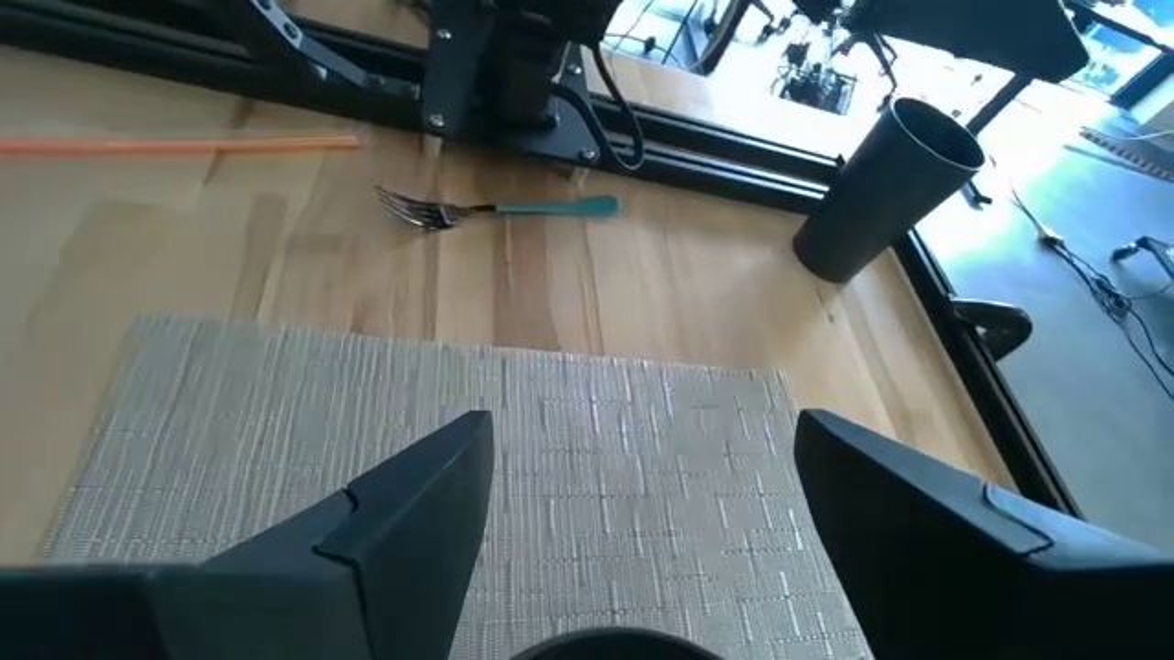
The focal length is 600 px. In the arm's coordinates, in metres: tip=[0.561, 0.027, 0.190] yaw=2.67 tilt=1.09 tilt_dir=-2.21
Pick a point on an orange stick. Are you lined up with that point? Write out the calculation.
Orange stick: at (43, 145)
Where the gripper would land if it went straight down: (486, 659)
Gap right in the image: about -0.264 m
Gap up in the image: about 0.219 m
Image right, in the arm's axes = (cos(yaw), sin(yaw)) = (cos(2.67), sin(2.67)) = (-0.891, 0.454)
Image up, in the arm's axes = (-sin(yaw), cos(yaw)) = (-0.454, -0.891)
Move = gap right * image right + gap up * image up = -0.264 * (-0.891, 0.454) + 0.219 * (-0.454, -0.891) = (0.136, -0.315) m
Goal = tip + move = (0.561, 0.027) + (0.136, -0.315) = (0.697, -0.288) m
Length of the move = sqrt(0.136^2 + (-0.315)^2) = 0.343 m
Lined up (within 0.02 m)? 0.343 >= 0.02, so no
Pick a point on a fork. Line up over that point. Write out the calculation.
Fork: at (426, 213)
Where the gripper would land if it went straight down: (486, 659)
Gap right in the image: about -0.070 m
Gap up in the image: about 0.245 m
Image right, in the arm's axes = (cos(yaw), sin(yaw)) = (cos(2.67), sin(2.67)) = (-0.891, 0.454)
Image up, in the arm's axes = (-sin(yaw), cos(yaw)) = (-0.454, -0.891)
Move = gap right * image right + gap up * image up = -0.070 * (-0.891, 0.454) + 0.245 * (-0.454, -0.891) = (-0.049, -0.250) m
Goal = tip + move = (0.561, 0.027) + (-0.049, -0.250) = (0.512, -0.223) m
Length of the move = sqrt((-0.049)^2 + (-0.250)^2) = 0.255 m
Lined up before moving (within 0.02 m)? 0.255 >= 0.02, so no
